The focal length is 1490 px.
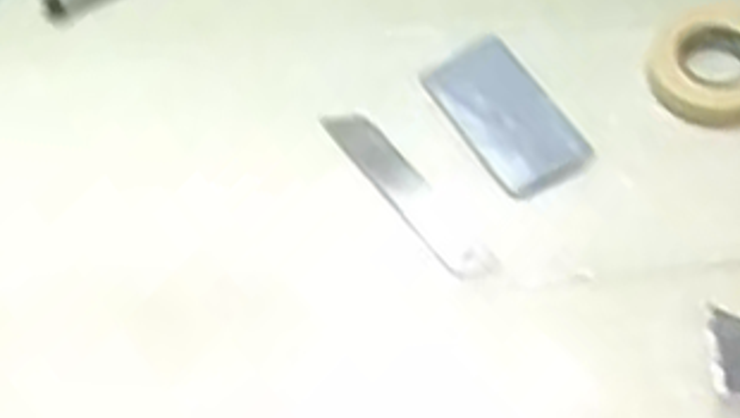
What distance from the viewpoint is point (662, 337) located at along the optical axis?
591 millimetres

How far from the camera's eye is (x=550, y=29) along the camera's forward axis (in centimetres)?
67.4

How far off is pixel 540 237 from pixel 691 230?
62 millimetres

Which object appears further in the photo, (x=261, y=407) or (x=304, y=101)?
(x=304, y=101)

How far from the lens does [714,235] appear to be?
0.609m

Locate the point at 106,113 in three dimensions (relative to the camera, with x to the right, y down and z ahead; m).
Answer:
(-0.117, -0.042, 0.662)

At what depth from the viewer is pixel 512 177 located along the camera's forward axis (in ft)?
2.067

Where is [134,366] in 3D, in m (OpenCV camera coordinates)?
(-0.095, 0.064, 0.605)

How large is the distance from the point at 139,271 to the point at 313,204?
0.078 m

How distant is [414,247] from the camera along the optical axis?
61.8 cm

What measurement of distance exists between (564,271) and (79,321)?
0.654 ft

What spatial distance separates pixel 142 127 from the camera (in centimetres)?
65.9

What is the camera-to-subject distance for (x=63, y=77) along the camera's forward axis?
2.201 ft

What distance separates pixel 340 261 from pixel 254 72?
104 millimetres

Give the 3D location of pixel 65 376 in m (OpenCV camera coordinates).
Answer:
(-0.122, 0.067, 0.600)

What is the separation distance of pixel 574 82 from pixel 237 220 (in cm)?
15.8

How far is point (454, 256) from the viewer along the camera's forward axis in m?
0.612

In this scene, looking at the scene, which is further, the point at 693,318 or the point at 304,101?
the point at 304,101

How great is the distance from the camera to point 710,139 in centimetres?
61.6

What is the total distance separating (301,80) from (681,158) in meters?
0.171
